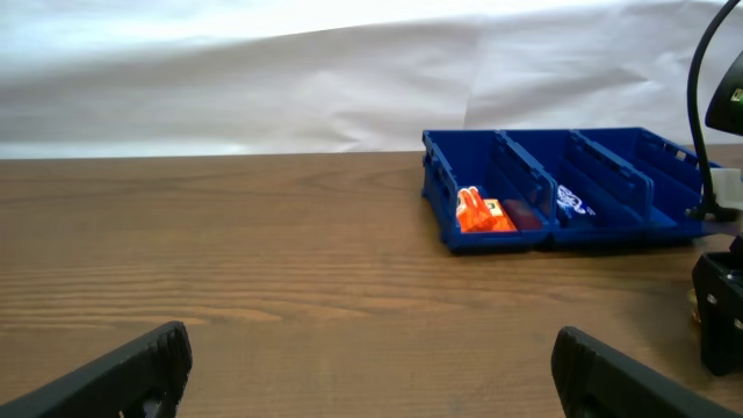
1. After a 20cm push forward along its pointing axis, is the end effector still shy of the blue plastic three-compartment tray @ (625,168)?
Yes.
